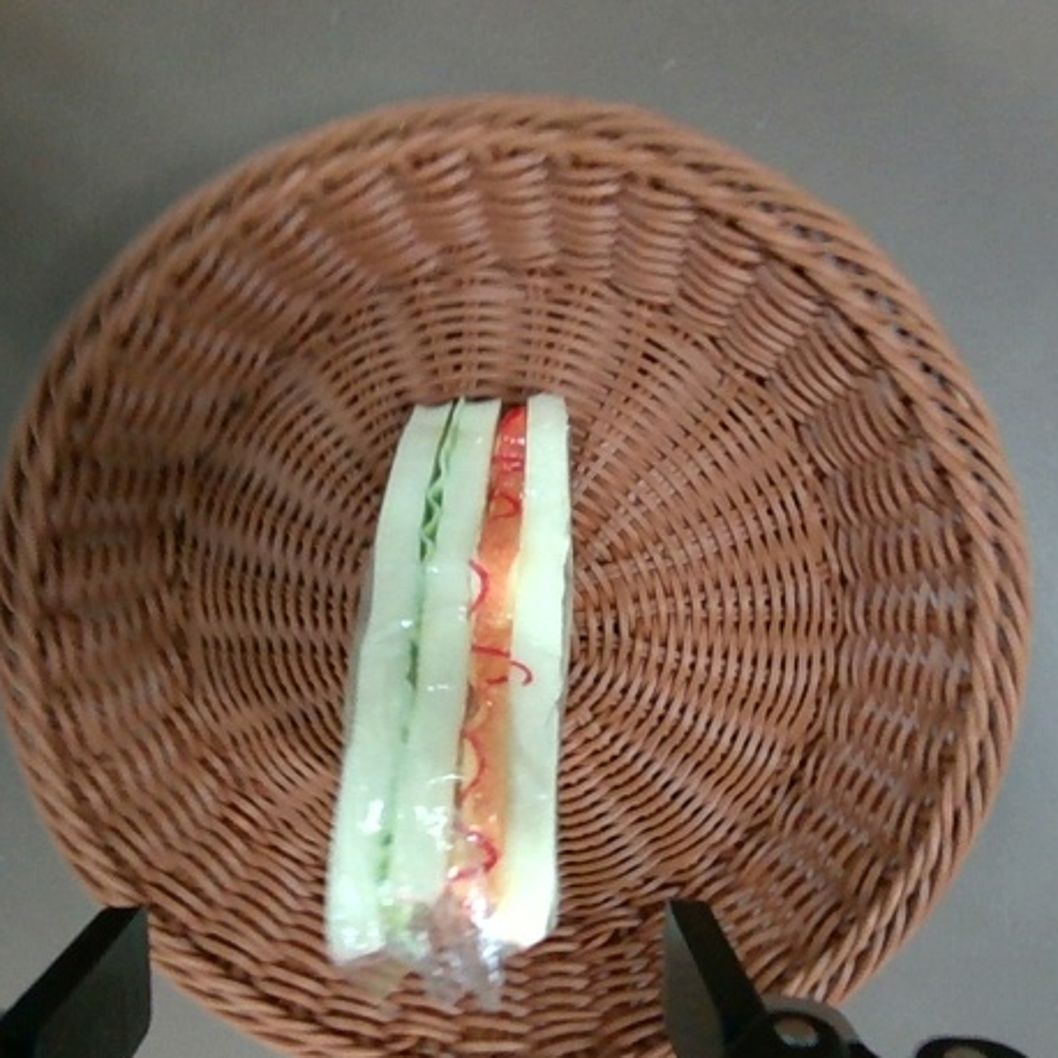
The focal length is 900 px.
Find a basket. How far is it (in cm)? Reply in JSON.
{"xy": [805, 578], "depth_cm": 28.3}
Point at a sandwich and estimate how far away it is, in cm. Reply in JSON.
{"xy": [453, 703], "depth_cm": 21.2}
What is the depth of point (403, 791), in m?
0.207
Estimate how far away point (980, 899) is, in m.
0.313
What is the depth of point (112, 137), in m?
0.283
